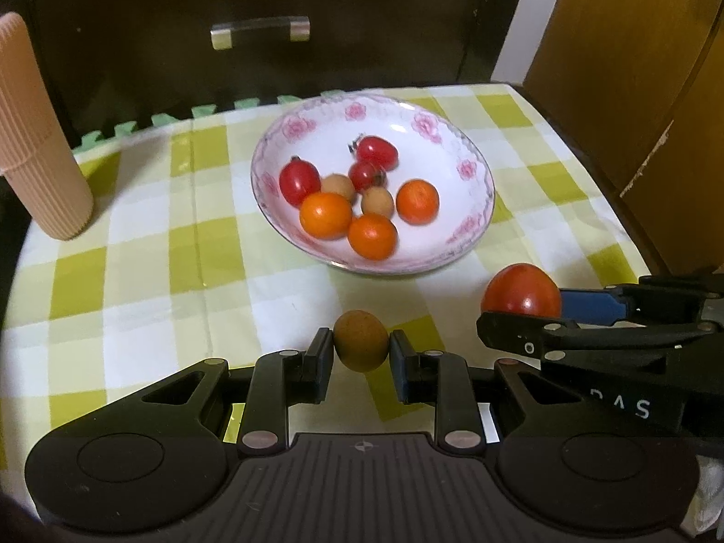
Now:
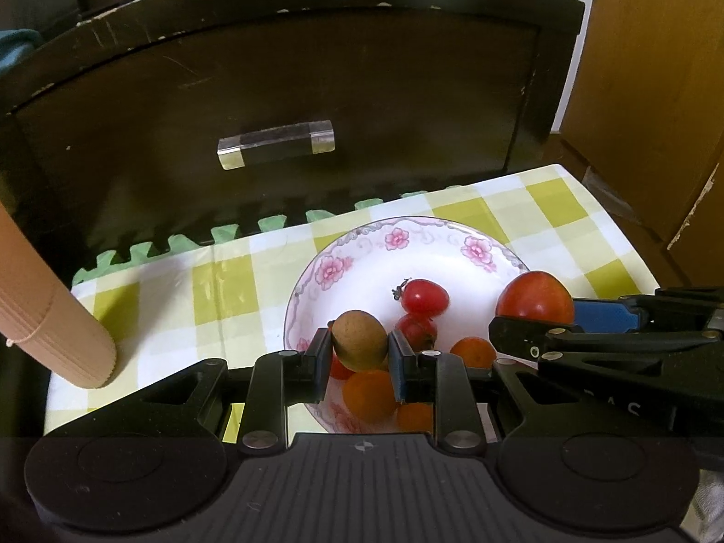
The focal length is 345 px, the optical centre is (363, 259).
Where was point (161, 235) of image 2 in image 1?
[144, 115]
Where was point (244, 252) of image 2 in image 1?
[220, 123]
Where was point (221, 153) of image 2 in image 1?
[213, 33]
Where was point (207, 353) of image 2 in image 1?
[178, 202]
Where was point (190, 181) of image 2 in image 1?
[180, 61]
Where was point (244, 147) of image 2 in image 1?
[233, 29]
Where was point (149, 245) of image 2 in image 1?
[133, 123]
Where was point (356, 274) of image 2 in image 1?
[318, 135]
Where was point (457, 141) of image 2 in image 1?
[414, 47]
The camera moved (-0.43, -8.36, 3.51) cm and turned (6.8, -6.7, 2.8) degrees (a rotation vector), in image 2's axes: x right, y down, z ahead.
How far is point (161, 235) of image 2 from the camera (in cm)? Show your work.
Match in image 1: (144, 115)
Lens distortion: too large to triangulate
Depth ≈ 29.7 cm
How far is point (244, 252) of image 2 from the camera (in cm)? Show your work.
Match in image 1: (220, 123)
Lens distortion: too large to triangulate
Depth ≈ 29.2 cm
